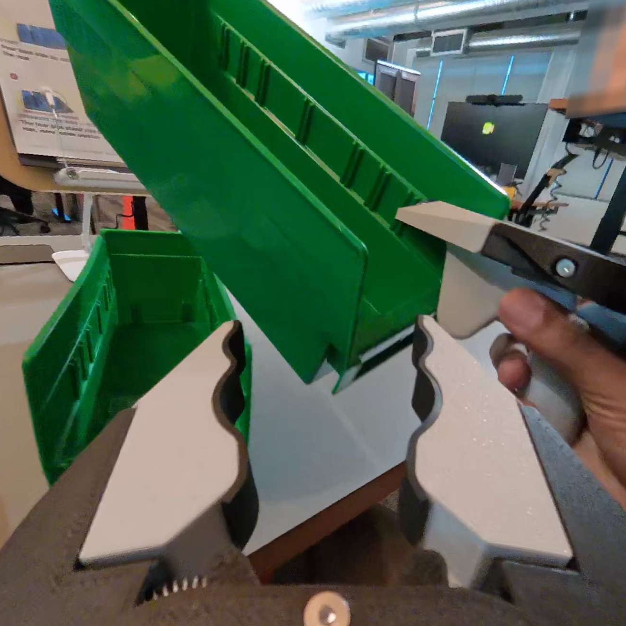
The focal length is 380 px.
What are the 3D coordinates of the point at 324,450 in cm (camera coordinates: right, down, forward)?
(1.1, 10.9, 28.7)

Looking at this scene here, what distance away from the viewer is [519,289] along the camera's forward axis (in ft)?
0.542

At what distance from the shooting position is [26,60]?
1.591 feet

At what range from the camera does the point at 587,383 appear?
5.85 inches

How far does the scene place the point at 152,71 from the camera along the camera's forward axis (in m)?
0.186

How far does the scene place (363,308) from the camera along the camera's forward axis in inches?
9.21

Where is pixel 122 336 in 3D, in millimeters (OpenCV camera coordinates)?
(-197, 30, 418)

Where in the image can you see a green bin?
(114, 343)

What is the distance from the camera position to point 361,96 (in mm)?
227

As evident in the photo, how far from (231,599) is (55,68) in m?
0.617

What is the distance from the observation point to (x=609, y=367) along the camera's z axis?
0.467 feet

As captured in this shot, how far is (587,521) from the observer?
59 millimetres

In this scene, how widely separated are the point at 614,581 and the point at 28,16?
2.217ft
